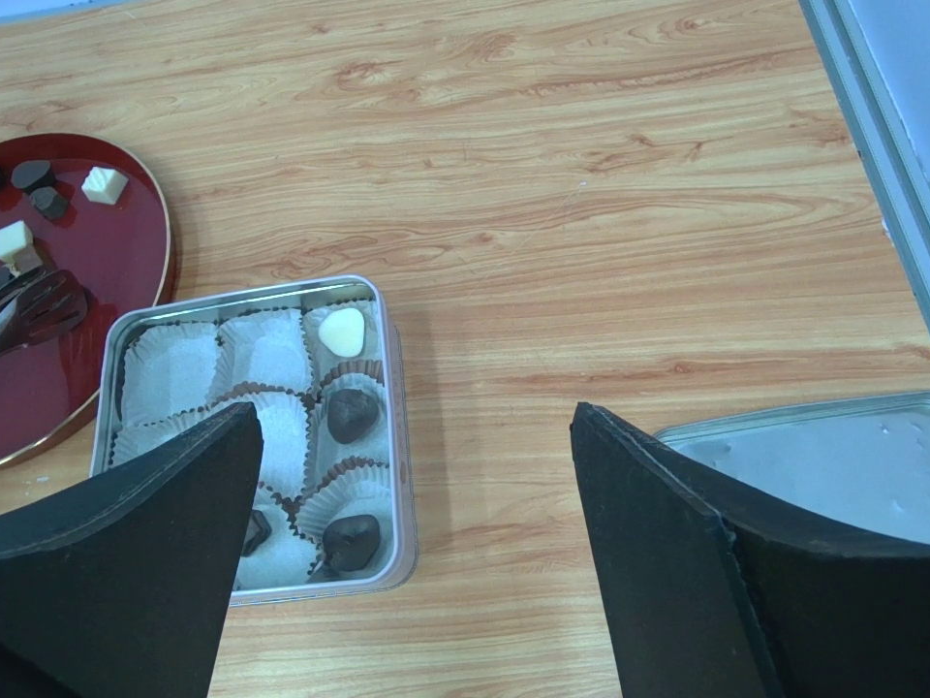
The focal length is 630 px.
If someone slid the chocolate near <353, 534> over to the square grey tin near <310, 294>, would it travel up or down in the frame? up
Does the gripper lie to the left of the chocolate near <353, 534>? nope
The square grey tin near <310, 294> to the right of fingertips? nope
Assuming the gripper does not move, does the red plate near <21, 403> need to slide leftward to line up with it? nope
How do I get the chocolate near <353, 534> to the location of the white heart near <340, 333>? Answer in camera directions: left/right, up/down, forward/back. 0.014 meters left, 0.116 meters up and 0.055 meters forward
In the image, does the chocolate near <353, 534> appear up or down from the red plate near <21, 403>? down
